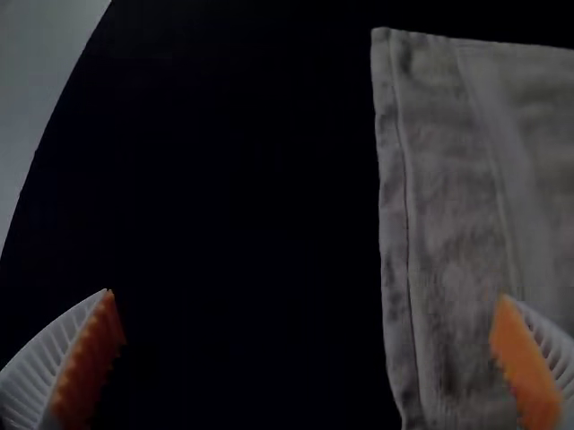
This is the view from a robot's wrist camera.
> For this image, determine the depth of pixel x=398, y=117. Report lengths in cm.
28.5
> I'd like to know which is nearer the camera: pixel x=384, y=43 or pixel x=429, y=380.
pixel x=429, y=380
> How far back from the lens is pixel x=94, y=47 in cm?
37.6
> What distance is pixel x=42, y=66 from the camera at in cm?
38.7
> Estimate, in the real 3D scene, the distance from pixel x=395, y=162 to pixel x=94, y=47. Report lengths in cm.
29.0
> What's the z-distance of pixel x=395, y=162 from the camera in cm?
26.6
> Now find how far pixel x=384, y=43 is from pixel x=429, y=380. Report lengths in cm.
23.3
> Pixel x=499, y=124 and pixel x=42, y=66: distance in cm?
39.9
